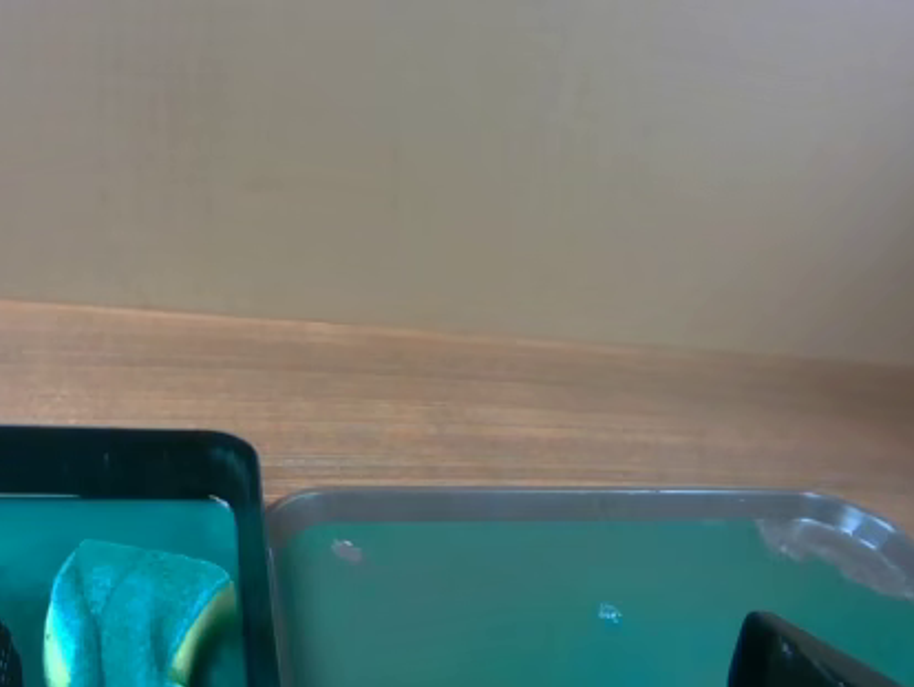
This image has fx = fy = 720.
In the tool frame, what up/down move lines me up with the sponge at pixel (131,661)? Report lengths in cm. 12.1 down
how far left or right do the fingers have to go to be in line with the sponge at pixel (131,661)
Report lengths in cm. 8.6 to the left
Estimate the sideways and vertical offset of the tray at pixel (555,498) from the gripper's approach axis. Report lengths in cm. 10.5 to the right; 16.7 down
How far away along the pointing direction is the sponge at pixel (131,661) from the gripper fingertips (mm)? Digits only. 114
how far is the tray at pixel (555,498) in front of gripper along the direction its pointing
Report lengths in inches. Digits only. 11.2
